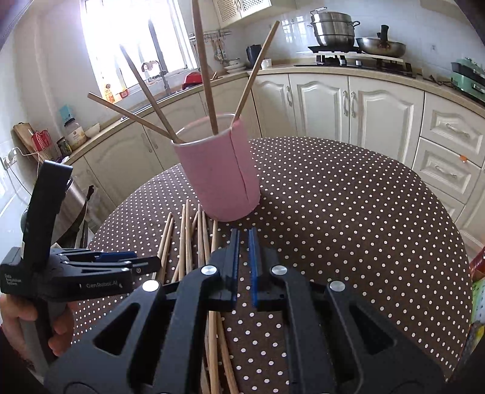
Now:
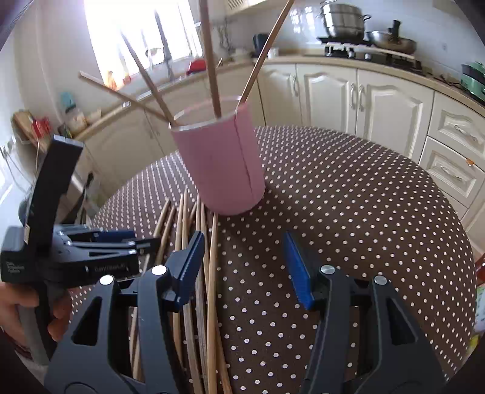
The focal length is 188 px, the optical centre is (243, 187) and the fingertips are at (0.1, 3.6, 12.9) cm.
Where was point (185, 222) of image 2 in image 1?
[188, 229]
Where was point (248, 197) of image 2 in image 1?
[244, 204]
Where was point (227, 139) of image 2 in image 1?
[223, 153]
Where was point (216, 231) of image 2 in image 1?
[216, 236]
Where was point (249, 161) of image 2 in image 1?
[244, 171]
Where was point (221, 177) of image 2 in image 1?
[219, 187]
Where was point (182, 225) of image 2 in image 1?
[185, 232]
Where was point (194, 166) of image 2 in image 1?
[194, 177]
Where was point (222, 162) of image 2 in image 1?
[219, 173]
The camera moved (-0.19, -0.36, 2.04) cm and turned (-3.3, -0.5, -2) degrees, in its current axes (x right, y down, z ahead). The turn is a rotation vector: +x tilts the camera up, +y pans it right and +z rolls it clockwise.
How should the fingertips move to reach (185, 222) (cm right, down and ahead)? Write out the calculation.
Same point in image 1: (188, 229)
Lens distortion: small
Without the rotation = (188, 229) rotated by (3.3, 0.5, 2) degrees = (189, 216)
Disparity in y = 216 - 222 = -6 px, too small to triangulate
Depth by eye ≈ 20.3 cm
Right of the camera ≈ -6.5 cm
Down from the camera ≈ 3.9 cm
From the fingertips = (right, down, depth) - fingertips = (-6.5, 3.9, 20.3) - (0.1, 3.6, 12.9) = (-6.6, 0.3, 7.4) cm
Is that point where the fingertips would close? no
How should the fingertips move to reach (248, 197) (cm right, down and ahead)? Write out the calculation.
Same point in image 1: (244, 204)
Lens distortion: small
Without the rotation = (244, 204) rotated by (3.3, 0.5, 2) degrees = (245, 193)
Disparity in y = 193 - 197 = -4 px, too small to triangulate
Depth by eye ≈ 20.0 cm
Right of the camera = (x - centre x) * depth / focal length = (248 - 243) * 20.0 / 188 = 0.5 cm
Down from the camera = (y - centre y) * depth / focal length = (197 - 187) * 20.0 / 188 = 1.1 cm
From the fingertips = (right, down, depth) - fingertips = (0.5, 1.1, 20.0) - (0.1, 3.6, 12.9) = (0.4, -2.5, 7.1) cm
Is that point where the fingertips would close? no
